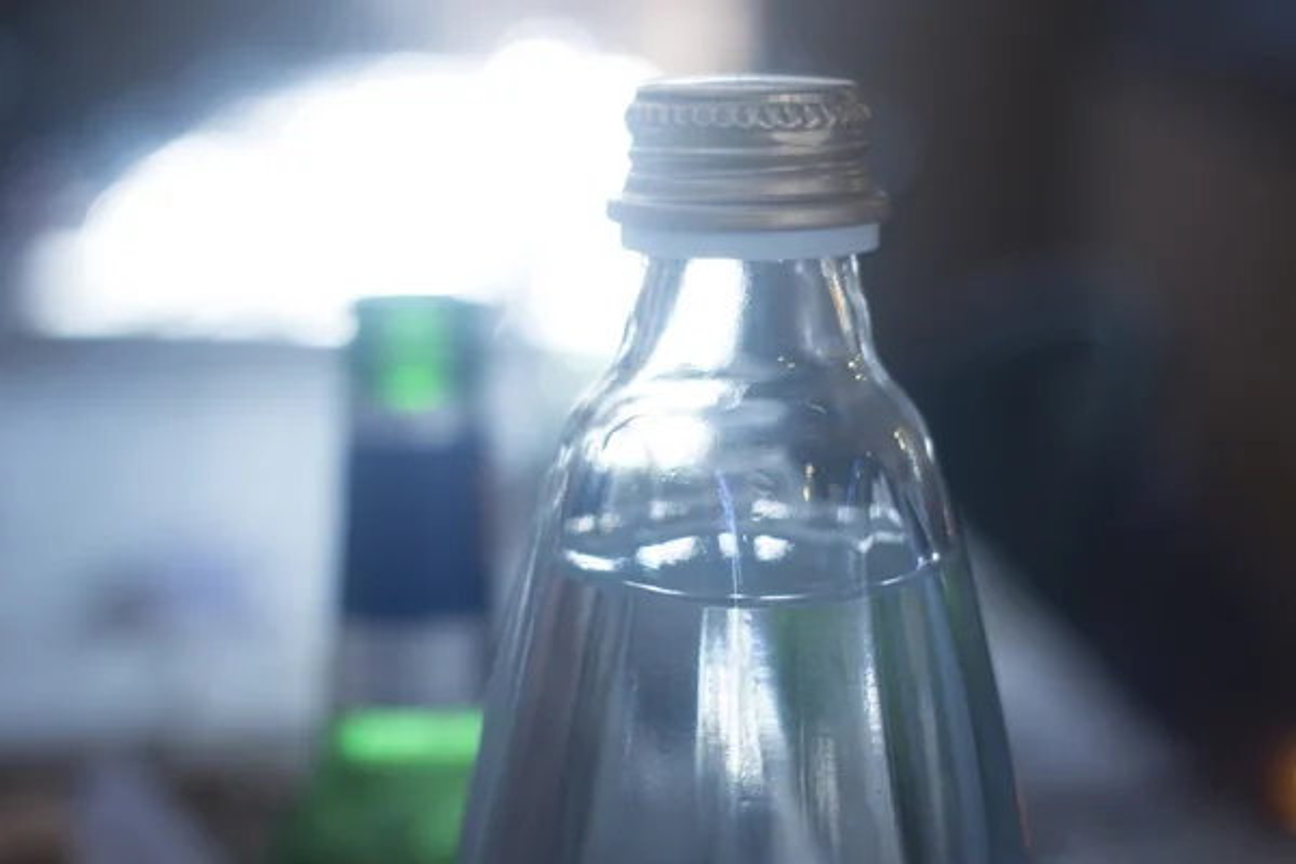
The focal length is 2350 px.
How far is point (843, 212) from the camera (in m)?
0.273
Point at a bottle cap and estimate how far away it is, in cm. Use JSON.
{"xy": [748, 156], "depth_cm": 26.7}
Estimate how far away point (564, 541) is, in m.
0.296
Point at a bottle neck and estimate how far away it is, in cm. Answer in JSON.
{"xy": [748, 318], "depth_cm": 29.2}
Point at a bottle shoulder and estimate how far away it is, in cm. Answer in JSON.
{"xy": [750, 480], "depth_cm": 29.2}
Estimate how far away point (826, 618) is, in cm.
28.5
